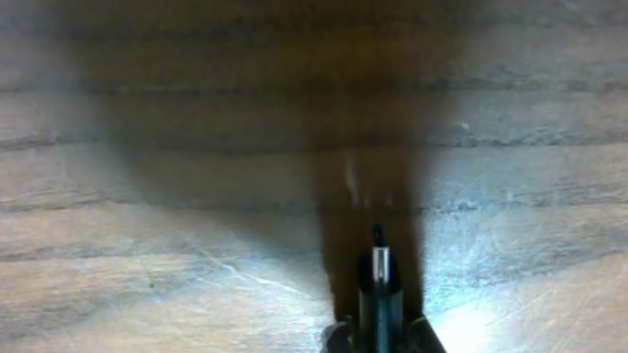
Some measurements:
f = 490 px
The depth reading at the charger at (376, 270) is 83 mm.
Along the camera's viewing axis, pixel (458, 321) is 93 mm out.
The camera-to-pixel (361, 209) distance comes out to 75 mm.
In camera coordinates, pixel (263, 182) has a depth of 72 mm.
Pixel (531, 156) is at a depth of 66 mm.
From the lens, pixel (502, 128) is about 64 mm away.
